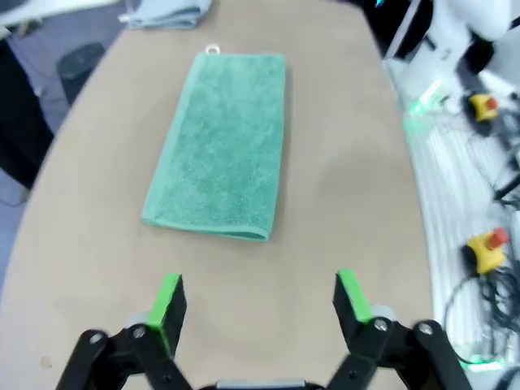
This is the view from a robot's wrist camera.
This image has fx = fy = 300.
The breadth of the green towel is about 171 mm.
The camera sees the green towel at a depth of 389 mm.
